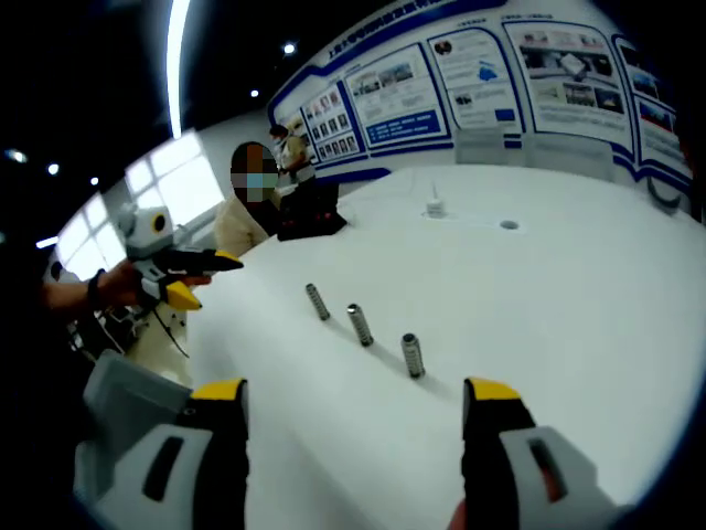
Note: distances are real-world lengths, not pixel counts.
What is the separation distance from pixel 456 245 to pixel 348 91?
288.9 cm

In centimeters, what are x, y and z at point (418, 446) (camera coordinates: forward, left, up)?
(14.7, -5.1, -14.2)

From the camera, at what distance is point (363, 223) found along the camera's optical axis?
1.956 feet

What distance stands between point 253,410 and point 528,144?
3.701ft

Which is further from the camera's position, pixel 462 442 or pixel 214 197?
pixel 214 197

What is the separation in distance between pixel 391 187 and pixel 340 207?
218 millimetres

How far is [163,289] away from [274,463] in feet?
0.729

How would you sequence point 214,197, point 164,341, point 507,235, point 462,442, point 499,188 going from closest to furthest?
point 462,442 → point 507,235 → point 499,188 → point 164,341 → point 214,197

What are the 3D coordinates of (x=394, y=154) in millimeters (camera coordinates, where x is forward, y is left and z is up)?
(2441, -444, 1404)

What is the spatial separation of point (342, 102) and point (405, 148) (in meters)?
1.089

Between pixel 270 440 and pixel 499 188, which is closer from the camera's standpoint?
pixel 270 440

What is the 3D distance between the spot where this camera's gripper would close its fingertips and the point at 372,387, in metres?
0.103

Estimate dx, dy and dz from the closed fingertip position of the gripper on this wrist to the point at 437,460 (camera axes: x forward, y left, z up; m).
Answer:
(0.005, -0.060, -0.086)

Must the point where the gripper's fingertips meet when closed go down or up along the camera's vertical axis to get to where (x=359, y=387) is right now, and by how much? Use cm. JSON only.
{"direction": "down", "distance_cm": 5.4}

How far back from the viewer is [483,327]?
0.225 metres

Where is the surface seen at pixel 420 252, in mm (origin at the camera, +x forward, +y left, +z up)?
(396, -113, 38)

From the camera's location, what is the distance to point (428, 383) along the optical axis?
0.196 meters

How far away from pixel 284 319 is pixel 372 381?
7.63 inches

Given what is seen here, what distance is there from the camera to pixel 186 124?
106.38 inches

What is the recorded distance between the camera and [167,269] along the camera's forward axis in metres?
0.249

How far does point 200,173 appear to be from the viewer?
321.2 cm

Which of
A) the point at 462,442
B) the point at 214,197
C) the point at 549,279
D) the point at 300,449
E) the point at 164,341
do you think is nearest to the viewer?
the point at 462,442

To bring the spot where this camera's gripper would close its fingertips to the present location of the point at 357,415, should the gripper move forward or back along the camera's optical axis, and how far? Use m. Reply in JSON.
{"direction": "forward", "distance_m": 0.065}

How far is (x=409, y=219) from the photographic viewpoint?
0.532 m

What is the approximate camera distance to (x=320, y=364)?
0.257 metres

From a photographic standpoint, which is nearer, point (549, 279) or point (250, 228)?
point (549, 279)

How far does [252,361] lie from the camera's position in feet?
0.955
